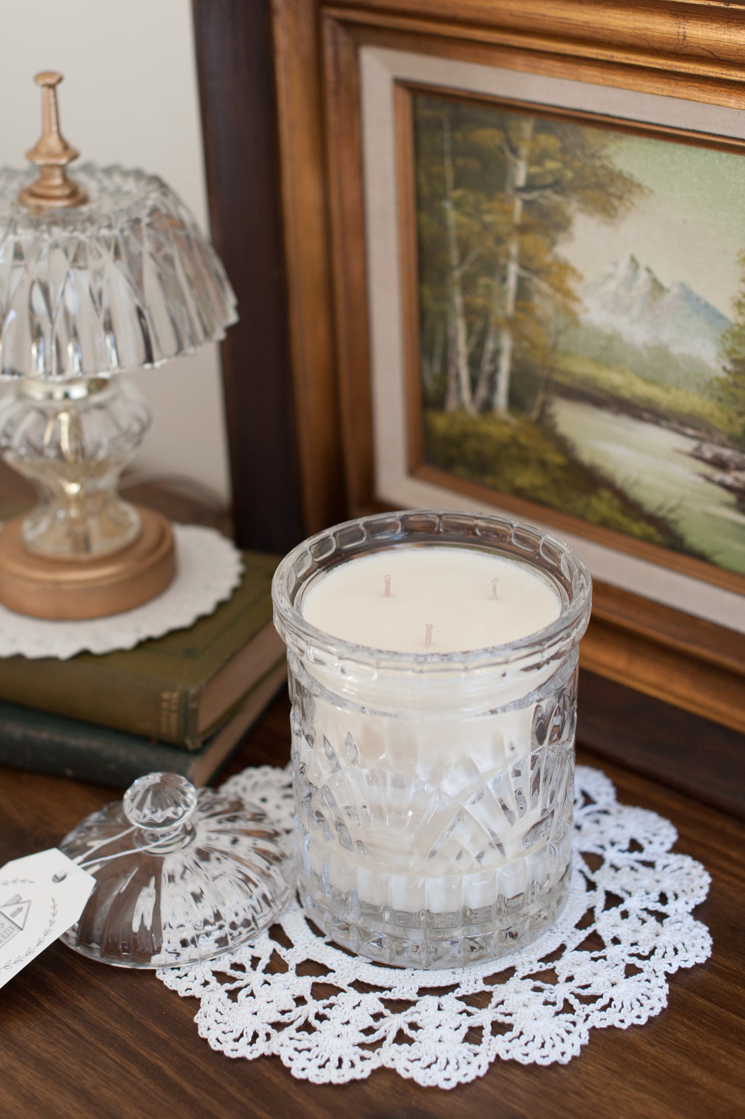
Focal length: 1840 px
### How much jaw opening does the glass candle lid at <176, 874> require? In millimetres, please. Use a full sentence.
Measured across, the glass candle lid at <176, 874> comes to 81 millimetres.

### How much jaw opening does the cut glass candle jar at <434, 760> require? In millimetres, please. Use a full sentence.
Measured across, the cut glass candle jar at <434, 760> comes to 92 millimetres.

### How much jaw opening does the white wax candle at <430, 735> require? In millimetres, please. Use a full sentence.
Measured across, the white wax candle at <430, 735> comes to 89 millimetres.

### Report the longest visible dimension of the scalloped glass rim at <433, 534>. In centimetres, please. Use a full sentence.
Tip to tip, the scalloped glass rim at <433, 534> measures about 10.8 centimetres.

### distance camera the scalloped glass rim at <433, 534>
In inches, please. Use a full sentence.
The scalloped glass rim at <433, 534> is at a depth of 26.3 inches.

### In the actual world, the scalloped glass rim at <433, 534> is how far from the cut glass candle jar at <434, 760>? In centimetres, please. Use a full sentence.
distance from the scalloped glass rim at <433, 534> to the cut glass candle jar at <434, 760> is roughly 10.8 centimetres

